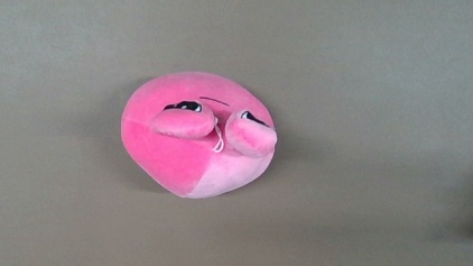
Quick one: is the pink toy under 30 cm wide? Answer in JSON.
Answer: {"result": true}
What's the distance to the pink toy from the camera position (cm)? Answer in JSON.
Answer: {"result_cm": 41.2}
